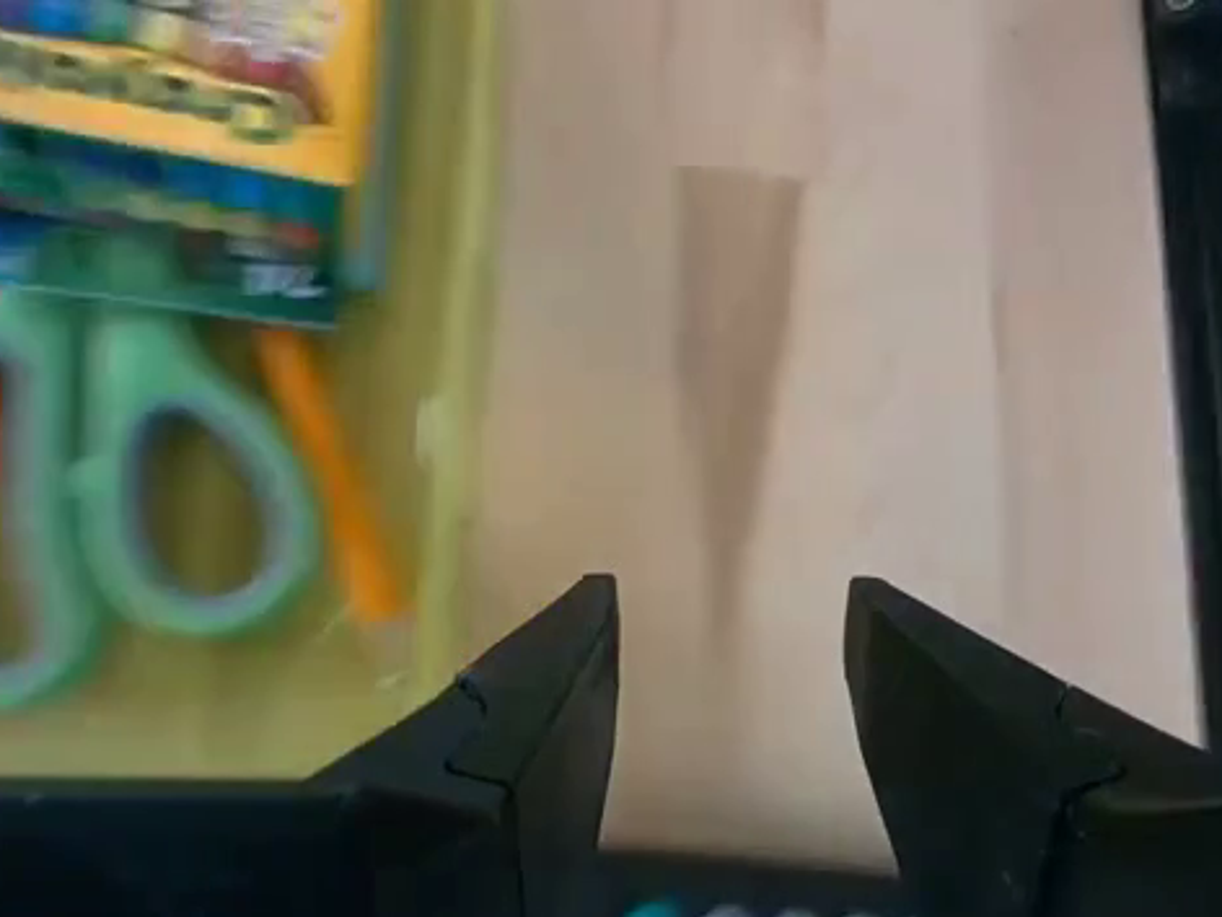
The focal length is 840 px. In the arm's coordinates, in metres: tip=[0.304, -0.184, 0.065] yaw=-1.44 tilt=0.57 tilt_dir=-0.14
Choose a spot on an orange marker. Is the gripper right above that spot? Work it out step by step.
Orange marker: pixel (330, 480)
Going straight down, the gripper lands at: (646, 631)
Error right in the image ≈ -0.071 m
Error up in the image ≈ 0.032 m
Image right, in the arm's axes = (cos(yaw), sin(yaw)) = (cos(-1.44), sin(-1.44)) = (0.130, -0.991)
Image up, in the arm's axes = (-sin(yaw), cos(yaw)) = (0.991, 0.130)
Move = error right · image right + error up · image up = -0.071 · (0.130, -0.991) + 0.032 · (0.991, 0.130) = (0.022, 0.075) m
New position = tip + move = (0.304, -0.184) + (0.022, 0.075) = (0.326, -0.109) m
Distance to move = √(0.022² + 0.075²) = 0.078 m
Lined up (within 0.02 m)? 0.078 ≥ 0.02, so no
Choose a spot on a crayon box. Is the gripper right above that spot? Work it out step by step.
Crayon box: pixel (122, 104)
Going straight down, the gripper lands at: (646, 631)
Error right in the image ≈ -0.098 m
Error up in the image ≈ 0.085 m
Image right, in the arm's axes = (cos(yaw), sin(yaw)) = (cos(-1.44), sin(-1.44)) = (0.130, -0.991)
Image up, in the arm's axes = (-sin(yaw), cos(yaw)) = (0.991, 0.130)
Move = error right · image right + error up · image up = -0.098 · (0.130, -0.991) + 0.085 · (0.991, 0.130) = (0.071, 0.108) m
New position = tip + move = (0.304, -0.184) + (0.071, 0.108) = (0.375, -0.076) m
Distance to move = √(0.071² + 0.108²) = 0.129 m
Lined up (within 0.02 m)? 0.129 ≥ 0.02, so no
